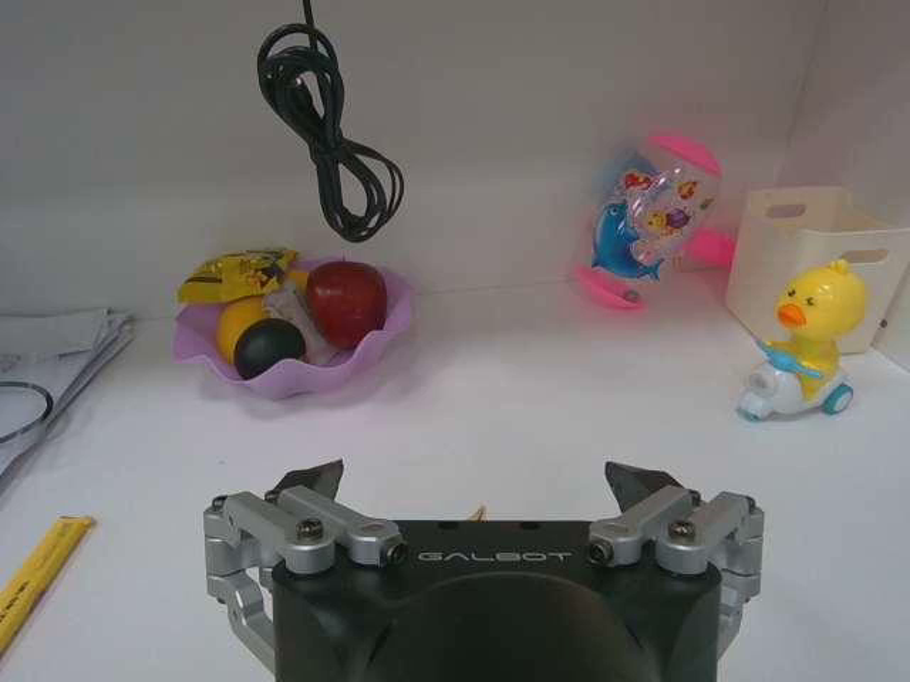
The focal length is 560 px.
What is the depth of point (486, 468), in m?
0.407
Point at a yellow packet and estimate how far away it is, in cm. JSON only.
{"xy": [229, 277], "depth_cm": 51.8}
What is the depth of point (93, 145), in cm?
52.6
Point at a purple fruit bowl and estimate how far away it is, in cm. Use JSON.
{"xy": [289, 377], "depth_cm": 44.7}
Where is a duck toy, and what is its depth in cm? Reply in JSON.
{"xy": [801, 377], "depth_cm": 40.9}
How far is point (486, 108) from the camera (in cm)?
54.8
